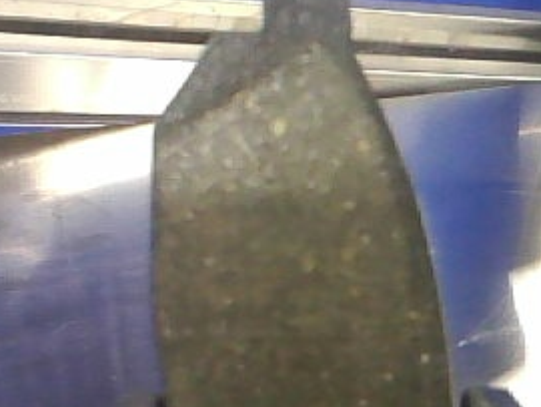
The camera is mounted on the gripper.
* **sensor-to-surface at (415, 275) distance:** 107 mm
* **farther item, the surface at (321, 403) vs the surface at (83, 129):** the surface at (83, 129)
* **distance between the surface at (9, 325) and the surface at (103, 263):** 62 mm
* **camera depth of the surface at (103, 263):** 510 mm
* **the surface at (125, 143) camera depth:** 615 mm
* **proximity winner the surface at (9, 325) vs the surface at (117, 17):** the surface at (9, 325)
